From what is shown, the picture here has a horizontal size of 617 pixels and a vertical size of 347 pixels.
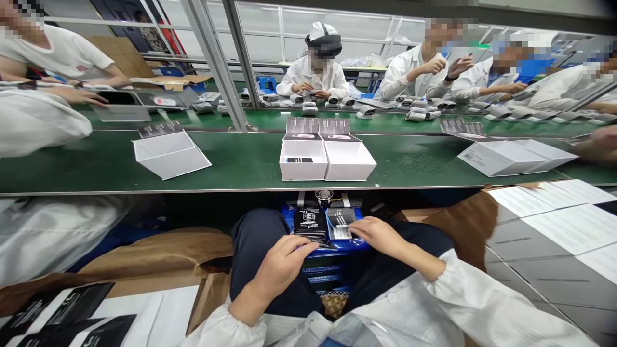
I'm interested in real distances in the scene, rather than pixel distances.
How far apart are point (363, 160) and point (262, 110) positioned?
749 mm

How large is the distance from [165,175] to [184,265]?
302mm

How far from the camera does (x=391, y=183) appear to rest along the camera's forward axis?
16.82 inches

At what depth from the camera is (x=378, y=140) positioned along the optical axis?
4.421 feet

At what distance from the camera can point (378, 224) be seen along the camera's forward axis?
0.334 m

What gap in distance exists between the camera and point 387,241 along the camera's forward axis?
0.306m

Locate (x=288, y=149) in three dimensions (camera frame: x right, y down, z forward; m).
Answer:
(-0.077, -0.086, 0.463)

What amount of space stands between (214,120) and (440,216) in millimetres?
1093

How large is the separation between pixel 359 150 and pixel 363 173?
8.8cm

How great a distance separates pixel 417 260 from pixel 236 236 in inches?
15.80

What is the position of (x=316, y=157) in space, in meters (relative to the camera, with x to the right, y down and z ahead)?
(0.009, -0.055, 0.477)

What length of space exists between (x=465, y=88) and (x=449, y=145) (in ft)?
3.047

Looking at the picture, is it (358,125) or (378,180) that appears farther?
(358,125)

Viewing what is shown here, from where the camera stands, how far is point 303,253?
26.4cm

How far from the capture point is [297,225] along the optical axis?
1.404 ft

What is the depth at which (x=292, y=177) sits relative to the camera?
1.305ft

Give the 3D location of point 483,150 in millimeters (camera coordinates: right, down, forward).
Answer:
(561, -91, 491)

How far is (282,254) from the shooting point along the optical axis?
0.840 feet

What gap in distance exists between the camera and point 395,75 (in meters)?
1.041
